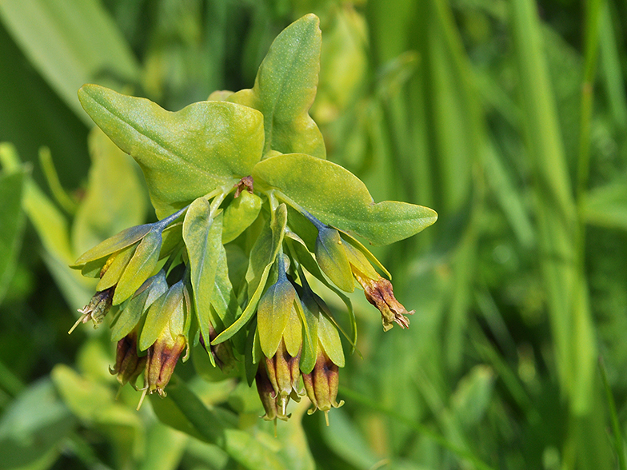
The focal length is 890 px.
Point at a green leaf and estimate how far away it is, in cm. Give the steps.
Pixel: (179, 142)
Opposite edges: (83, 107), (254, 163)
Size in pixels = sqrt((254 - 83)^2 + (163 - 107)^2) = 180 px
Physical size ≈ 1.8 cm
Depth = focal length * physical size / size in pixels = 890 * 1.8 / 180 = 8.9 cm
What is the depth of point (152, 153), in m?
0.086
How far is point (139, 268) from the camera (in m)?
0.083
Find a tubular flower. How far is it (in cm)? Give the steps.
Pixel: (281, 339)
Opposite edges: (279, 256), (282, 417)
Size in pixels = sqrt((282 - 279)^2 + (417 - 256)^2) = 161 px
Physical size ≈ 1.5 cm
Depth = focal length * physical size / size in pixels = 890 * 1.5 / 161 = 8.3 cm
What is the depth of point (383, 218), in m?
0.083
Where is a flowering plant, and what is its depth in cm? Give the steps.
Pixel: (233, 225)
Opposite edges: (265, 417), (288, 27)
Size in pixels = sqrt((288 - 265)^2 + (417 - 27)^2) = 391 px
Physical size ≈ 3.8 cm
Depth = focal length * physical size / size in pixels = 890 * 3.8 / 391 = 8.6 cm
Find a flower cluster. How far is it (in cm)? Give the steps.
Pixel: (233, 308)
Opposite edges: (75, 267), (411, 312)
Size in pixels = sqrt((411 - 75)^2 + (312 - 267)^2) = 339 px
Physical size ≈ 3.2 cm
Depth = focal length * physical size / size in pixels = 890 * 3.2 / 339 = 8.4 cm
